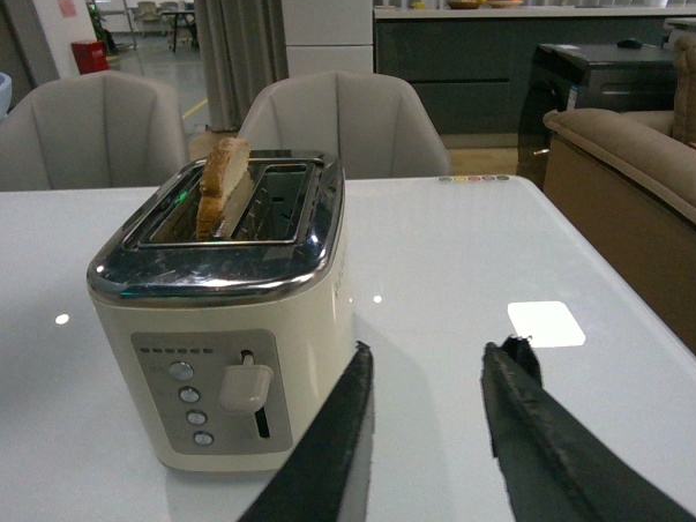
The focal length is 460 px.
* **depth reading for the toaster located at [226, 328]:** 261 mm
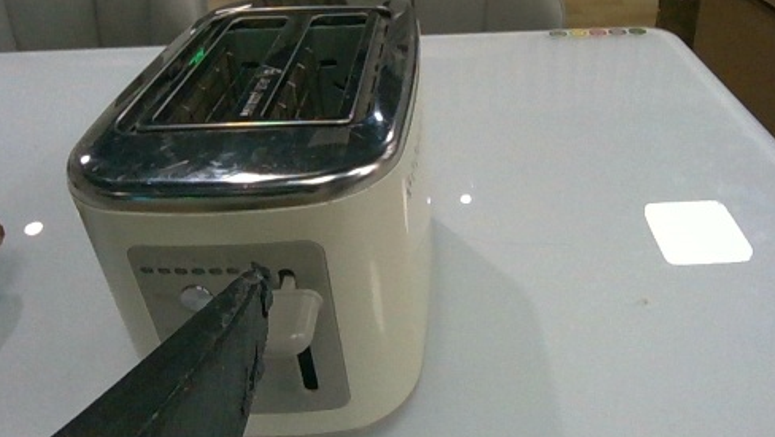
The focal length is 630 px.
* **depth reading for the toaster located at [262, 146]:** 273 mm
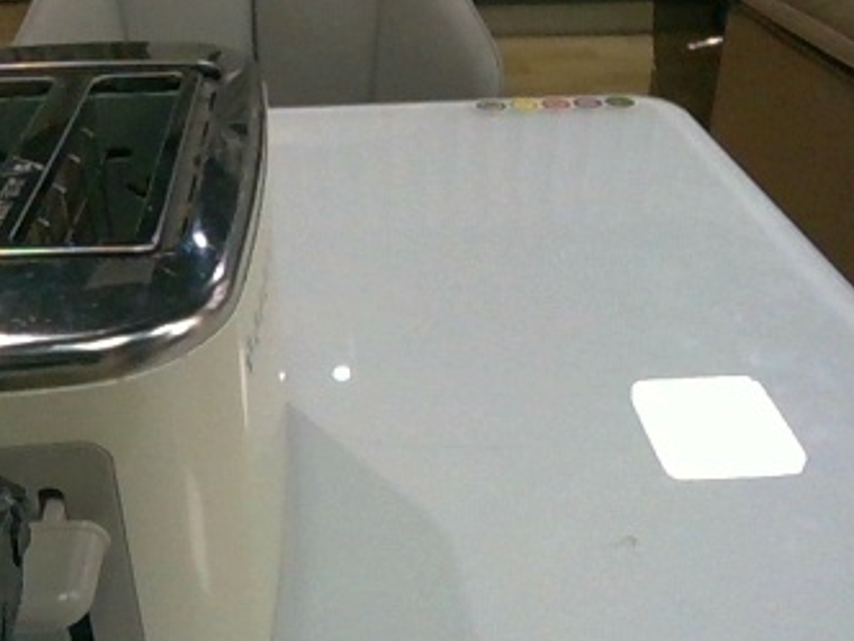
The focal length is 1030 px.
* **depth reading for the toaster located at [14, 284]:** 275 mm
